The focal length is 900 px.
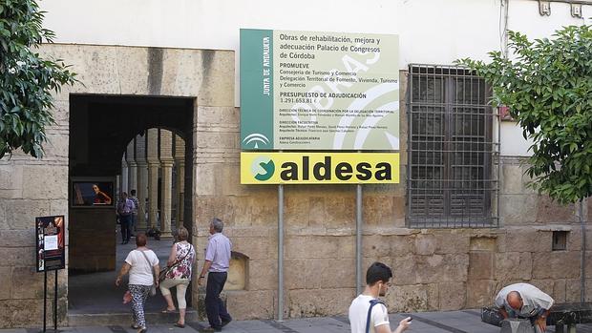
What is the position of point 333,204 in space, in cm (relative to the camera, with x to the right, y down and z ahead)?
(58, 59, 1375)

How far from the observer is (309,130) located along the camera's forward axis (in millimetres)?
13289

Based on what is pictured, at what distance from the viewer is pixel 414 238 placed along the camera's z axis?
553 inches

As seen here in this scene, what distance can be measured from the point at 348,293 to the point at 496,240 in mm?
2649

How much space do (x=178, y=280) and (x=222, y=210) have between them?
1.42 meters

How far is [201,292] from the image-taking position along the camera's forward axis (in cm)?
1303

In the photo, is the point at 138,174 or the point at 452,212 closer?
the point at 452,212

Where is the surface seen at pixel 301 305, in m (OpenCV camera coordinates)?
(0.08, 2.10, 13.49)

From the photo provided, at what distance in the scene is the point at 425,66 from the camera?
46.4 feet

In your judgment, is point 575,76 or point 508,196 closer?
point 575,76

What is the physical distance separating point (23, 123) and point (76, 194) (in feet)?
30.7

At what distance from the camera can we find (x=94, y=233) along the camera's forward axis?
1847 cm

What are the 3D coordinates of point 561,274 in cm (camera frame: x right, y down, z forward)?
(440, 178, 1481)

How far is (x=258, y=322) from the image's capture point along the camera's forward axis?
13.2m

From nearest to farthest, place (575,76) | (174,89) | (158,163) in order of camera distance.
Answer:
1. (575,76)
2. (174,89)
3. (158,163)

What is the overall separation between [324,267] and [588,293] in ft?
15.4

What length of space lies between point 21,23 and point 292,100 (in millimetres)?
5067

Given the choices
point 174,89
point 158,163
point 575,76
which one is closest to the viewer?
point 575,76

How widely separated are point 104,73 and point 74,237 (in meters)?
6.34

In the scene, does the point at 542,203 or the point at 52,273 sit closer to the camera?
the point at 52,273

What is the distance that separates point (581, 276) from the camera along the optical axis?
14.9 metres

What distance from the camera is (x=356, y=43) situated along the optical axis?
44.5 ft

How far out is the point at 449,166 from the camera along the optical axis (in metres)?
14.4
